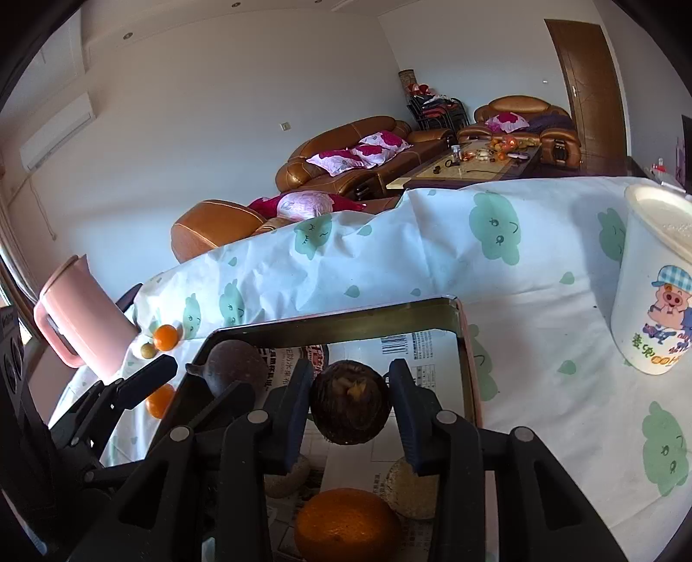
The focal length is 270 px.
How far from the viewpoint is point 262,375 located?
0.177 meters

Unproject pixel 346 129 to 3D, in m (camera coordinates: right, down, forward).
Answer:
(-0.030, -1.949, 2.627)

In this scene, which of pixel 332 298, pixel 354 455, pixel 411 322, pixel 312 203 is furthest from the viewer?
pixel 312 203

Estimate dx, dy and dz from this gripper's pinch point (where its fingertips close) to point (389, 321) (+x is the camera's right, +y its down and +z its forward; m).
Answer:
(0.025, -0.021, 0.043)

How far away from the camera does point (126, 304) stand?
1.363 meters

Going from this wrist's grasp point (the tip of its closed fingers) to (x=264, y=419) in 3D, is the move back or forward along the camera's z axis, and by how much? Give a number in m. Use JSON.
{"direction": "back", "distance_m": 0.054}

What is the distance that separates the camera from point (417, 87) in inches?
116.18

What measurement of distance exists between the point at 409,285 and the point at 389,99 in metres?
4.243

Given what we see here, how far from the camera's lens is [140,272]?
1.797 meters

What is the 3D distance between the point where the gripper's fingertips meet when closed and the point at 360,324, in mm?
52

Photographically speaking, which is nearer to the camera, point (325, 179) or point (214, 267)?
point (214, 267)

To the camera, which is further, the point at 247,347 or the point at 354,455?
the point at 247,347

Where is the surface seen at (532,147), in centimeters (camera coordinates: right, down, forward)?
(143.8, -118.5, 145.9)

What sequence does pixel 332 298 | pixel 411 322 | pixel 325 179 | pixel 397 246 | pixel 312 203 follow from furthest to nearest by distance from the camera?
pixel 325 179, pixel 312 203, pixel 332 298, pixel 397 246, pixel 411 322

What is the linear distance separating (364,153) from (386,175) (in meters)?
0.438

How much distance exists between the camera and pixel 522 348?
148mm

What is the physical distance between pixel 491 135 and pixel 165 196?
347.0 cm

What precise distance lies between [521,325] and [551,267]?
6.1 cm

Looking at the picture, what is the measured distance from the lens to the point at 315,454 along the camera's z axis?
14.4cm

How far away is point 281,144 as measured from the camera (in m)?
2.406

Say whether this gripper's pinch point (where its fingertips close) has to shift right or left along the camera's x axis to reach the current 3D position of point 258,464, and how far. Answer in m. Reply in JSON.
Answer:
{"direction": "left", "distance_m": 0.026}

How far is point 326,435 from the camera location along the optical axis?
0.105m

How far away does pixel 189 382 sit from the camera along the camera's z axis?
175 millimetres

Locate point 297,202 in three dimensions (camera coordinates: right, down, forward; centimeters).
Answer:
(-26.7, -49.8, 129.8)

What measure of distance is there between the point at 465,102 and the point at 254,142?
10.285 ft

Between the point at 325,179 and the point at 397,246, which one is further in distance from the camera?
the point at 325,179

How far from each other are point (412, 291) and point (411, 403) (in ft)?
0.476
